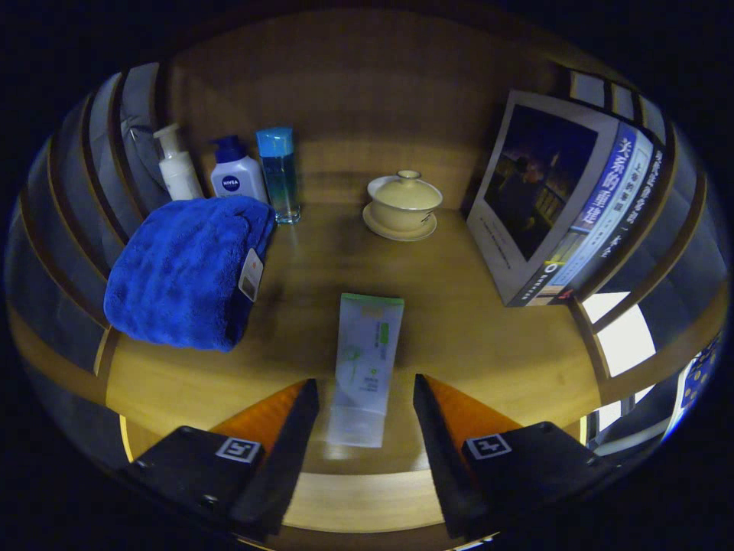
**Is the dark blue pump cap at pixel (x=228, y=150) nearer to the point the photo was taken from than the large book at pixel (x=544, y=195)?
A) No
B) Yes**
A)

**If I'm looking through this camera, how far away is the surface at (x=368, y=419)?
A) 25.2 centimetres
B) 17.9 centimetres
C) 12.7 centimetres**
B)

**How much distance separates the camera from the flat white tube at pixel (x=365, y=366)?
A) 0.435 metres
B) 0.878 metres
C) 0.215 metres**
C)

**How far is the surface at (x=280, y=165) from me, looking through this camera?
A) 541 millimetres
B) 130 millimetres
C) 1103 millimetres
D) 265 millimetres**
D)

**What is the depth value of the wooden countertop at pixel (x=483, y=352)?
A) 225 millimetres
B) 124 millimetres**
A)

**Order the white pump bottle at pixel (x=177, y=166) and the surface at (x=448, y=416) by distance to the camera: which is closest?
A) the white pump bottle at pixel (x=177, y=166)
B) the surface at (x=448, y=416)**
B)

